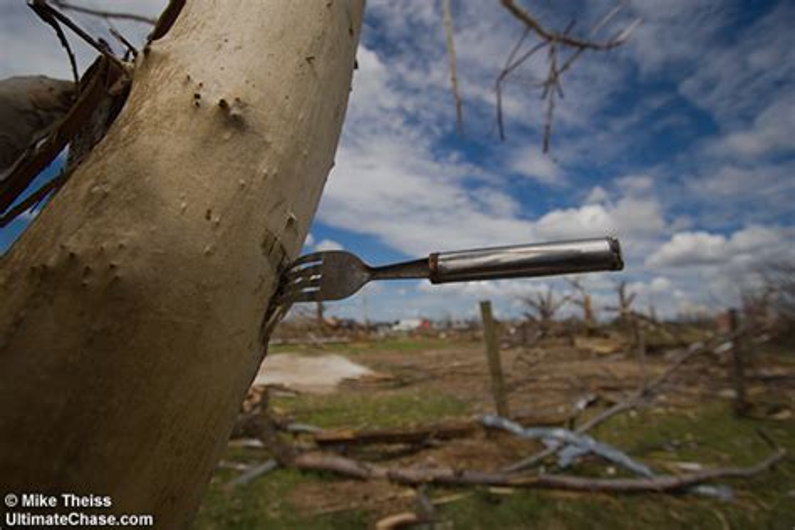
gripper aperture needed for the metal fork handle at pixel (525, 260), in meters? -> My estimate is 0.015 meters.
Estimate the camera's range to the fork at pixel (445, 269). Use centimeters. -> 25.3 centimeters, roughly.
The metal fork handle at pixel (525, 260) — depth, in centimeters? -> 24.6 centimeters, roughly.
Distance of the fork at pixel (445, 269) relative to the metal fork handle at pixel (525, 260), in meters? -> The distance is about 0.041 meters.
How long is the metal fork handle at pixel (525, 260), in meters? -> 0.096 meters end to end.
